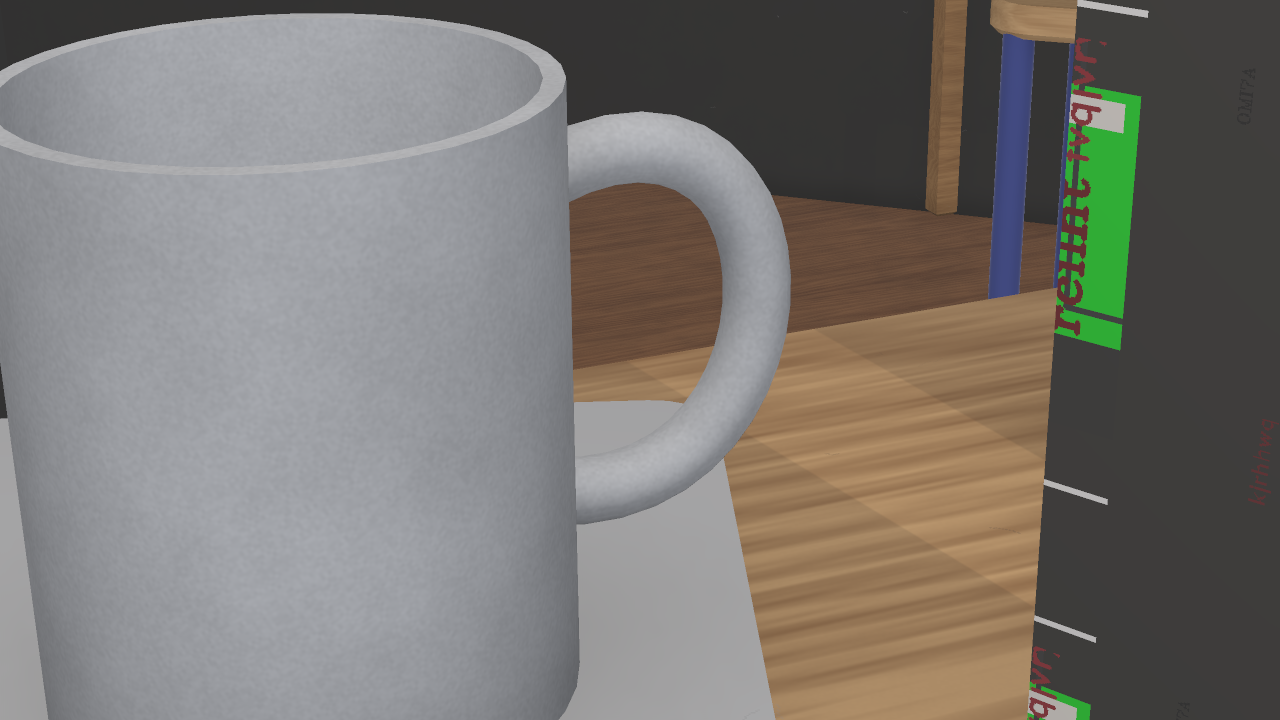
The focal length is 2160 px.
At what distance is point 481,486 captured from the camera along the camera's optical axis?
0.271 metres

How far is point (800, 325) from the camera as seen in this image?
2420 mm

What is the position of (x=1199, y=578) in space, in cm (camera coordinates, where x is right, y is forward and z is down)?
(4.6, 17.9, 1.8)

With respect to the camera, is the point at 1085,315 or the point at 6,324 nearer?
the point at 1085,315

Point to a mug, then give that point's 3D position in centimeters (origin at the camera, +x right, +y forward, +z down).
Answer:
[330, 364], at (-3.6, 25.4, 0.1)

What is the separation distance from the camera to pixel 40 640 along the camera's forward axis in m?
0.291

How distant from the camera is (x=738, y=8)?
2762mm

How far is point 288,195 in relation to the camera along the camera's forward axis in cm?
24.5

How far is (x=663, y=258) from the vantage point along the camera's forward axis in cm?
262.4

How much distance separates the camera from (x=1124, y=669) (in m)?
0.187

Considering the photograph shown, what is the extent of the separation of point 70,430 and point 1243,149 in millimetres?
154

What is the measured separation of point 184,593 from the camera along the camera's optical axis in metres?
0.266

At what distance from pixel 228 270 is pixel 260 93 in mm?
72

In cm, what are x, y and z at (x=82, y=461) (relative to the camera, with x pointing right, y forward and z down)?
(-6.8, 26.4, 1.2)

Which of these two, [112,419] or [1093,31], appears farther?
[112,419]

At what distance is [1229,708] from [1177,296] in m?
0.036

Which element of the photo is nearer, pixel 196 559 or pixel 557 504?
pixel 196 559
